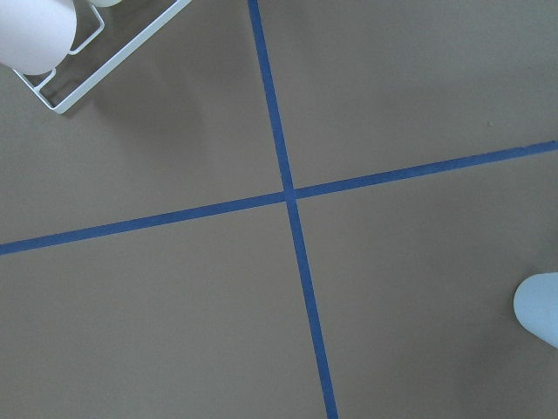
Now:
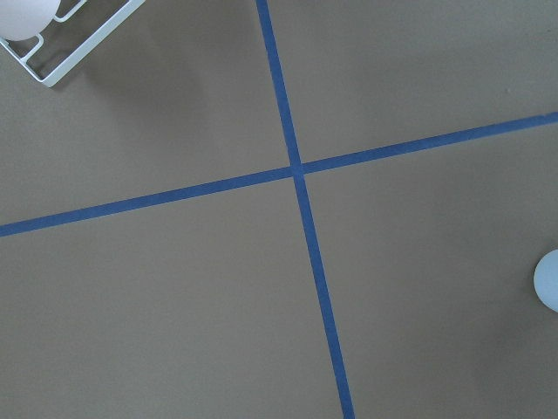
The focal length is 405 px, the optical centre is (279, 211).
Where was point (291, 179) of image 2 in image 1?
[284, 203]
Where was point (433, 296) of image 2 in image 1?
[418, 317]
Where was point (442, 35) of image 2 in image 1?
[428, 71]
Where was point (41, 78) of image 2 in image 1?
[53, 105]
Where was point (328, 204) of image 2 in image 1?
[318, 228]
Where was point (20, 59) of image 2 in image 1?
[34, 88]
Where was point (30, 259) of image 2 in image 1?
[37, 275]
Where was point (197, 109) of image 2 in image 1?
[197, 137]
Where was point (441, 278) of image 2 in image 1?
[425, 300]
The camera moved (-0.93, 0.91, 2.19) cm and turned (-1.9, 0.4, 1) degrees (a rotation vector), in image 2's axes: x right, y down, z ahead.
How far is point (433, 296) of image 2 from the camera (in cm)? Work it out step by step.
In image 1: (418, 317)
Lens distortion: small
With the camera's turn undone = (418, 317) rotated by (1.9, -0.4, -1) degrees = (415, 300)
Parallax in x = 415 - 433 = -18 px
Pixels from centre = 415 - 279 = 136 px
Depth = (focal length * move right - pixels from centre * move ahead) / parallax = (405 * (-0.93) - 136 * 2.19) / (-18) = (-376.65 - 297.84) / (-18) = -674.49 / (-18) = 37.5 cm
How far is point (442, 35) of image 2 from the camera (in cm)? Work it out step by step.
In image 1: (428, 71)
Lens distortion: small
With the camera's turn undone = (428, 71) rotated by (1.9, -0.4, -1) degrees = (424, 54)
Parallax in y = 54 - 35 = 19 px
Pixels from centre = 54 - 211 = -157 px
Depth = (focal length * move down - pixels from centre * move ahead) / parallax = (405 * 0.91 - (-157) * 2.19) / 19 = (368.55 - (-343.83)) / 19 = 712.38 / 19 = 37.5 cm
